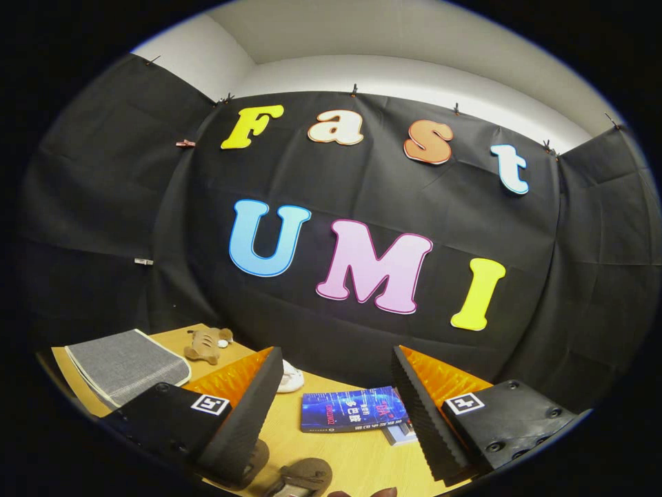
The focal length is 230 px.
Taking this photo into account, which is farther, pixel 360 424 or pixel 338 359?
pixel 338 359

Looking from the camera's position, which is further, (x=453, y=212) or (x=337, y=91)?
(x=337, y=91)

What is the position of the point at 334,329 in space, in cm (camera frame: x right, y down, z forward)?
(0.9, 33.9, 78.0)

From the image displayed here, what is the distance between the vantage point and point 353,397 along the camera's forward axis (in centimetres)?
48.8

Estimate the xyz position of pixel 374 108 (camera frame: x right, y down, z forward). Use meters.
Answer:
(0.190, -0.747, 0.841)

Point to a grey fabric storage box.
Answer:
[125, 366]

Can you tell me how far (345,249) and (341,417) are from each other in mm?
614

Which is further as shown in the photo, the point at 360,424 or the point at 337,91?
the point at 337,91

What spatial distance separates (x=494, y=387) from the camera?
0.187ft

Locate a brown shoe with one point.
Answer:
(303, 476)

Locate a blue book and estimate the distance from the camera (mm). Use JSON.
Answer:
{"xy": [351, 408], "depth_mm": 436}

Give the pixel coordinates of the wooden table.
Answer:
(349, 455)

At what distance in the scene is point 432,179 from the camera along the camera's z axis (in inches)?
29.79

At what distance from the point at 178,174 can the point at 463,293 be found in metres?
1.573

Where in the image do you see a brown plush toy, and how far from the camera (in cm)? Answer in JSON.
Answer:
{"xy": [206, 344], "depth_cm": 62.7}

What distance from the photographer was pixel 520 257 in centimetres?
65.2

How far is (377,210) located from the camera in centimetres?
78.9

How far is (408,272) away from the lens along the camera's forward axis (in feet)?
2.445

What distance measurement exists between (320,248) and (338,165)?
38.1 cm

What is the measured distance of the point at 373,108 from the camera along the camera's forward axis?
84.3 centimetres

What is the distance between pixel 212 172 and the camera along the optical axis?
999 mm

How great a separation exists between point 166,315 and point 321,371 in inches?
35.09
